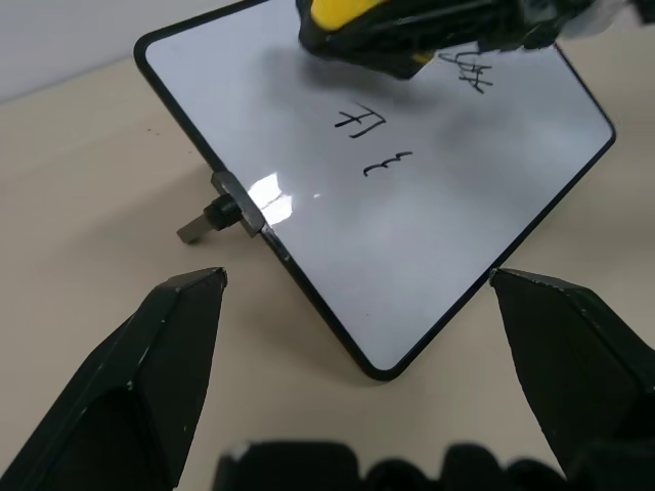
Between the point at <375, 185> and the point at <560, 140>, the one that comes first in depth is the point at <375, 185>.
Taking depth into account, the point at <333, 370> and the point at <197, 137> are 0.130 m apart.
The z-distance from the camera to the point at <197, 137> is 0.185 m.
The direct distance between the point at <560, 140> and the point at <573, 34> works out to 0.123 m.
The photo places the point at <423, 351> at a depth of 0.206 m.
